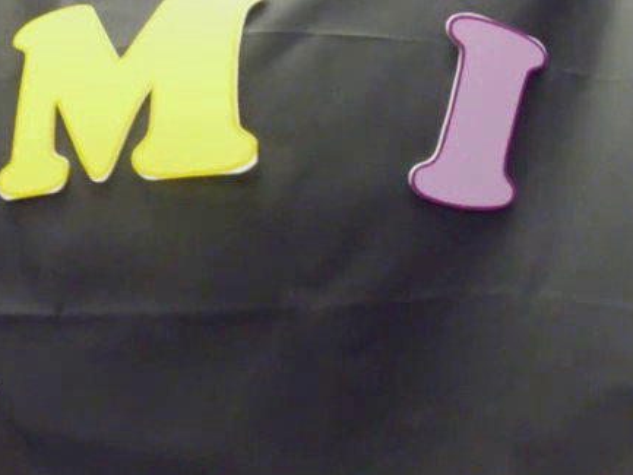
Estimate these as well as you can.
Locate the black cloth wall and estimate the distance from the camera (centimeters).
Answer: (360, 344), 60.2 cm
Does pixel (294, 215) lie beyond 36 cm of the camera?
Answer: Yes.
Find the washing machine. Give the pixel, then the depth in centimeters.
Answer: I can't see the washing machine here.
Find the depth of pixel (527, 385).
Answer: I'd estimate 59.8 cm.
